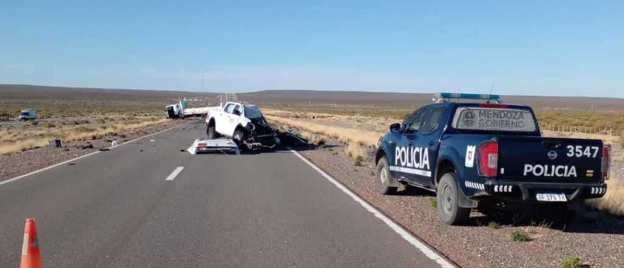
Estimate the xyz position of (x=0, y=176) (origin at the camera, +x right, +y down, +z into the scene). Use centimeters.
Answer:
(-754, 104, 1345)

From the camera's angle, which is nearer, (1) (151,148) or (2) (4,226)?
(2) (4,226)

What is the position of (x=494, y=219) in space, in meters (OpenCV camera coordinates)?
(2.86, 1.34, 8.68)

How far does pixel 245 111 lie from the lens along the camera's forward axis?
22.1m

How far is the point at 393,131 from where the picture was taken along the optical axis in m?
10.5

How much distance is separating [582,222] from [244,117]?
1492 cm

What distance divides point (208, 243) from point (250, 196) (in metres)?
3.68

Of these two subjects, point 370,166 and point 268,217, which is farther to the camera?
point 370,166

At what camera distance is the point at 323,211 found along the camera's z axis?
29.7ft

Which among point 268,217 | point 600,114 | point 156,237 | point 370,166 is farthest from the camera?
point 600,114

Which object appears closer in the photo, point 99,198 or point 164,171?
point 99,198

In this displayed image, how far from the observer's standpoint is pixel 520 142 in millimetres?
7137

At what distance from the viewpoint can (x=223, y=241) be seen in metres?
6.91

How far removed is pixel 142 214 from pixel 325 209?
114 inches

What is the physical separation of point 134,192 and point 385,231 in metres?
5.57

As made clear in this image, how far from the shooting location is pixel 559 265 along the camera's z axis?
6043 mm

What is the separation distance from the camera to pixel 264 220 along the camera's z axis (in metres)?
8.20

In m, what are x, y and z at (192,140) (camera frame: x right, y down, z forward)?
(-6.01, 0.32, 27.81)

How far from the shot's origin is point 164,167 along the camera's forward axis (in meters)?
15.4

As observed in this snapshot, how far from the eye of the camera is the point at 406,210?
30.6 ft

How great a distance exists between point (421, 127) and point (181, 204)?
170 inches

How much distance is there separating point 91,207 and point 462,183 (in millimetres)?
5966

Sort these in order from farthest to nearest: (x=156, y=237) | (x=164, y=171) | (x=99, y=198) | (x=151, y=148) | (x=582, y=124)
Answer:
(x=582, y=124) → (x=151, y=148) → (x=164, y=171) → (x=99, y=198) → (x=156, y=237)
